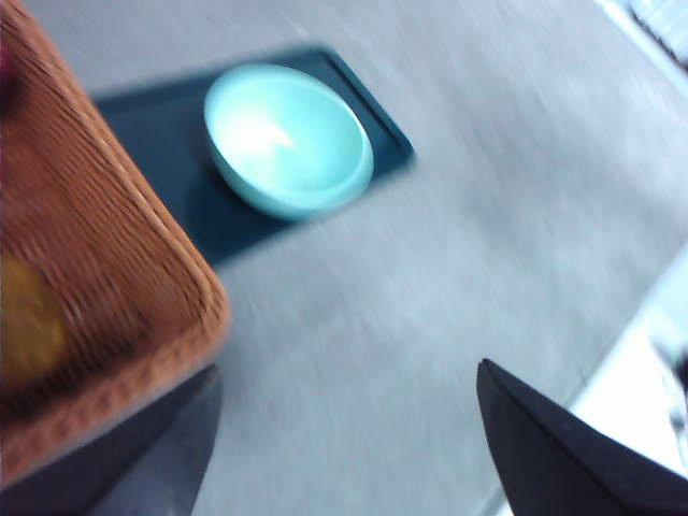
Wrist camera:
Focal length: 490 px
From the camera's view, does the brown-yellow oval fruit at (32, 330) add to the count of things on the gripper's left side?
yes
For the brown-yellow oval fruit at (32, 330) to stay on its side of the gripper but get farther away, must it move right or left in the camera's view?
left
